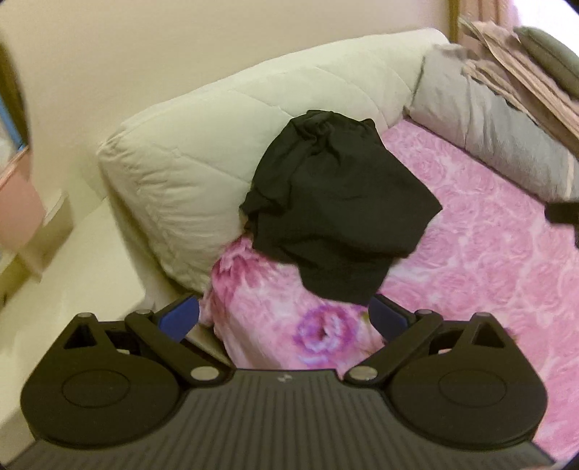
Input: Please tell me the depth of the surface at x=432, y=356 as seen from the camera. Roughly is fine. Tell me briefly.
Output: Around 0.06 meters.
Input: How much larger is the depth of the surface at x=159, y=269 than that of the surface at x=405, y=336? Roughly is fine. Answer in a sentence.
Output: Depth difference is 0.53 meters.
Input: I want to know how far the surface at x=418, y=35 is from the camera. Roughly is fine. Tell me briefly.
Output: Somewhere near 0.63 meters.
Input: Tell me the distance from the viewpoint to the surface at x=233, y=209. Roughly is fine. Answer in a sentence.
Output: The depth is 0.49 meters.
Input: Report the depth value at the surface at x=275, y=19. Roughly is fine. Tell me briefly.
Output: Maybe 0.44 meters.
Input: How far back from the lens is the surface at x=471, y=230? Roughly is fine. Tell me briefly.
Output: Maybe 0.50 meters.
